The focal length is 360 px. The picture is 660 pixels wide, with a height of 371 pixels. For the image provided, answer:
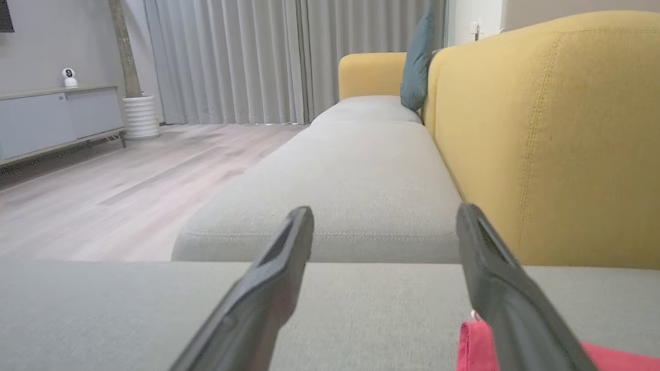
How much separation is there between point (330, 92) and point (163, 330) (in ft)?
11.72

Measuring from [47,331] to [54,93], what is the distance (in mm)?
2653

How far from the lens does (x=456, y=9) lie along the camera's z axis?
2.83 m

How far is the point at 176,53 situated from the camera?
3.89 meters

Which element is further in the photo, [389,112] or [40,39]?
[40,39]

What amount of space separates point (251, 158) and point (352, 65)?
1079 mm

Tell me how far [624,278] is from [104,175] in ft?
8.54

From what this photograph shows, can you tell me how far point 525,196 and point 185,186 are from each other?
6.038 feet

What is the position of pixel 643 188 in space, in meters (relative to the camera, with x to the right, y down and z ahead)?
(0.431, 0.004, 0.433)

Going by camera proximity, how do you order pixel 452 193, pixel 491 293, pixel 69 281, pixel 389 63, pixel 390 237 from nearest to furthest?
1. pixel 491 293
2. pixel 69 281
3. pixel 390 237
4. pixel 452 193
5. pixel 389 63

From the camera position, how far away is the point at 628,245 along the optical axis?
46.5 centimetres

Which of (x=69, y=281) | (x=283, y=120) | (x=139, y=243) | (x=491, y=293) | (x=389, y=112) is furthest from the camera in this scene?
(x=283, y=120)

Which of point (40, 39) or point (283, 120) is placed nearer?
point (40, 39)

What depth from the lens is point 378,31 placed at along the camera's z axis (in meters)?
3.48

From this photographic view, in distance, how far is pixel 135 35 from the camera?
11.927 feet

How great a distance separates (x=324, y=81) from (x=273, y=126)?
2.285ft

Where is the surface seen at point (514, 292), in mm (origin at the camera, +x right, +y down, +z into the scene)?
(39, 23, 72)

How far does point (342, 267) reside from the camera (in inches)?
17.78

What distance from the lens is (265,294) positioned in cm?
8.1

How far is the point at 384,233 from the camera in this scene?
1.977 feet

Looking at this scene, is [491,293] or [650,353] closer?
[491,293]

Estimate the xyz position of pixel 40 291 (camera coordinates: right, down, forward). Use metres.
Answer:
(-0.333, 0.123, 0.447)

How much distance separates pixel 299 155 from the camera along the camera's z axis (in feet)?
3.31
